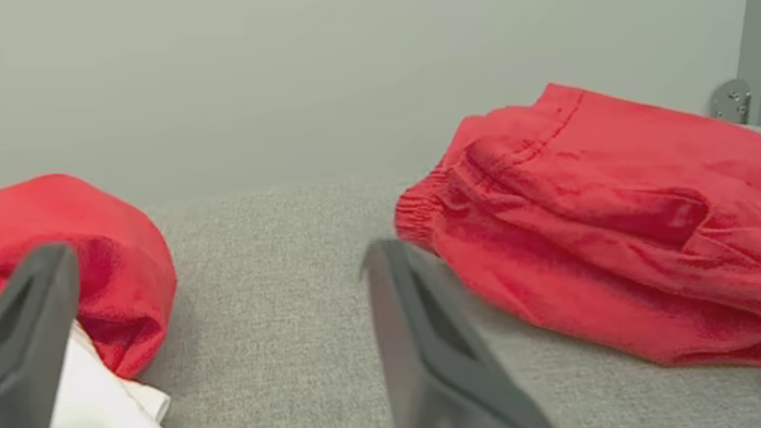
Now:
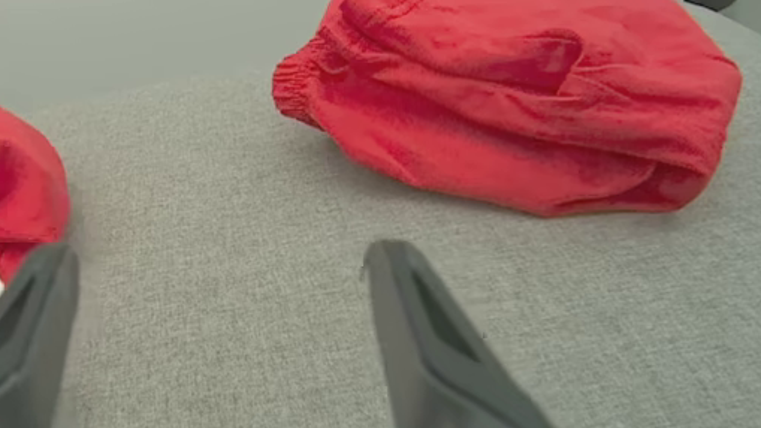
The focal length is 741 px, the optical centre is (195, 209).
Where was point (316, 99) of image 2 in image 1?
[438, 232]
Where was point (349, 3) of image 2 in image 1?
[474, 146]
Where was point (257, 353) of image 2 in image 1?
out of view
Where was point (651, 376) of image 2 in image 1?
out of view
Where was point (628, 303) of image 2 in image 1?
out of view
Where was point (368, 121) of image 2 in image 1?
[489, 258]
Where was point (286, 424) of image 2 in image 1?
out of view
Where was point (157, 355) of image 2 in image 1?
out of view
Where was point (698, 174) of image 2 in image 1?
out of view
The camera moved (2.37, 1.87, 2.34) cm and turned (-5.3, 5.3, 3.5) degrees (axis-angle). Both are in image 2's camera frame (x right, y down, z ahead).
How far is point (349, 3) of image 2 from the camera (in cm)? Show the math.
Match in image 1: (474, 146)
Lens distortion: small
With the camera's turn undone = (474, 146) rotated by (5.3, -5.3, -3.5) degrees = (395, 64)
Shift in y = 64 - 3 = 61 px
Pixels from centre = 64 - 209 = -145 px
Depth = (focal length · move down - pixels from centre · move ahead) / shift = (741 · 1.87 - (-145) · 2.34) / 61 = (1385.67 - (-339.3)) / 61 = 1724.97 / 61 = 28.3 cm
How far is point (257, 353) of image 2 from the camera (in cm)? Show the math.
Match in image 1: out of view, so can't triangulate
Estimated depth ≈ 23.1 cm
